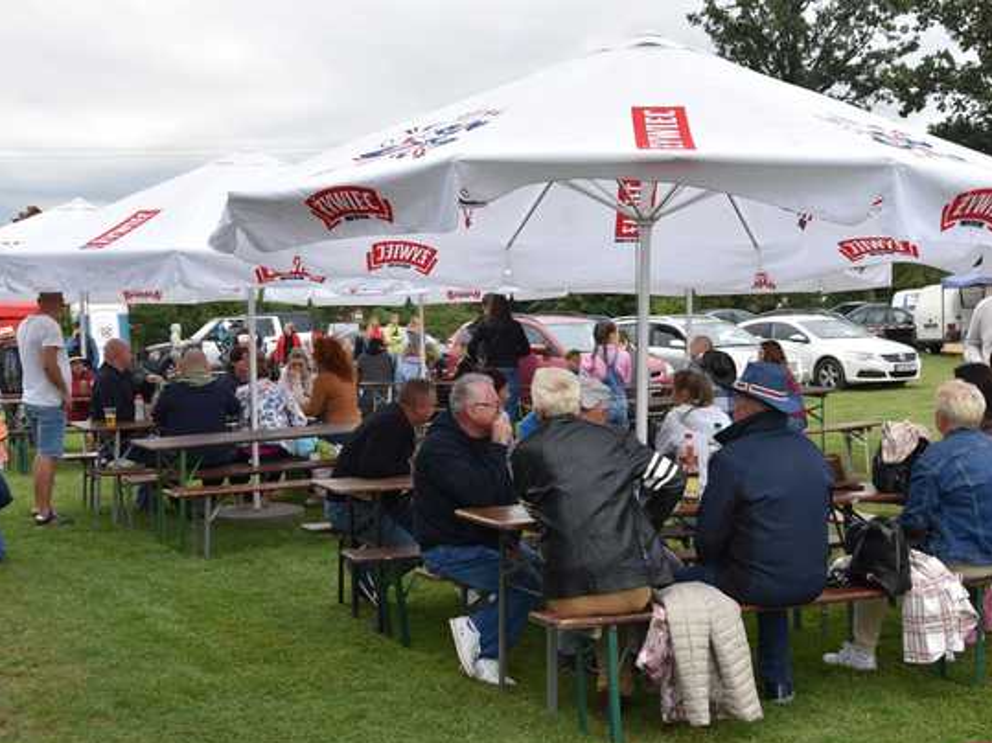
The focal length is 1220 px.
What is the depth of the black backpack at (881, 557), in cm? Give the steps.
Opposite edges: (889, 517), (889, 599)
Real size ≈ 34.9 cm
Size in pixels = 599 - 517 = 82 px
Distance = focal length · real size / size in pixels = 1220 · 34.9 / 82 = 519.2 cm
